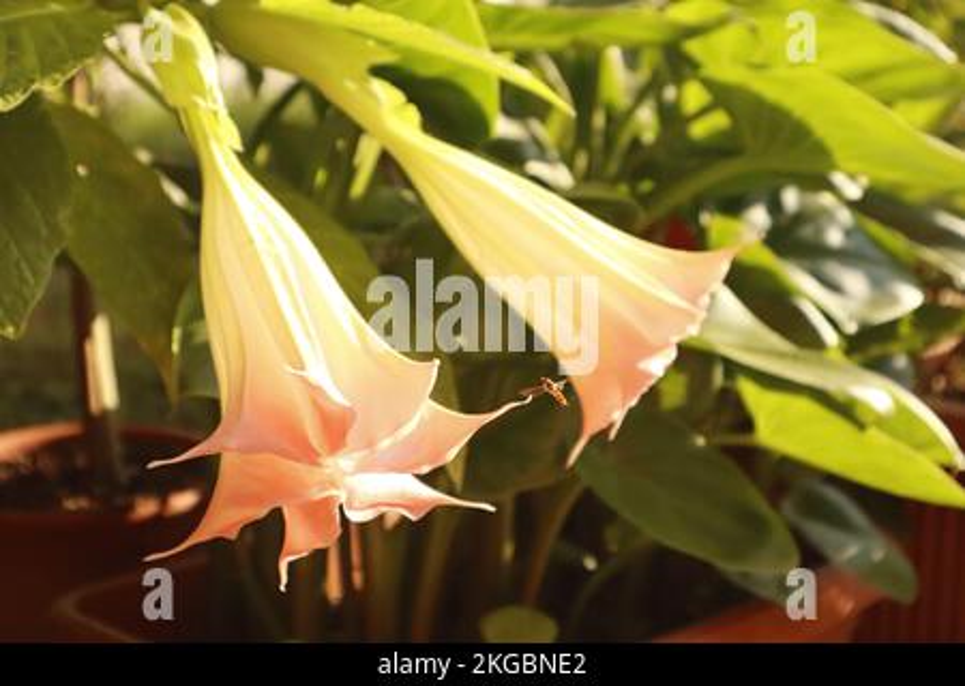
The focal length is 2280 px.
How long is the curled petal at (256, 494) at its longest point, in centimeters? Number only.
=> 9
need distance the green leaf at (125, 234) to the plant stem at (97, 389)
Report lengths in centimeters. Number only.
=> 37
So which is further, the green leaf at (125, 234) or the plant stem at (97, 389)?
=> plant stem
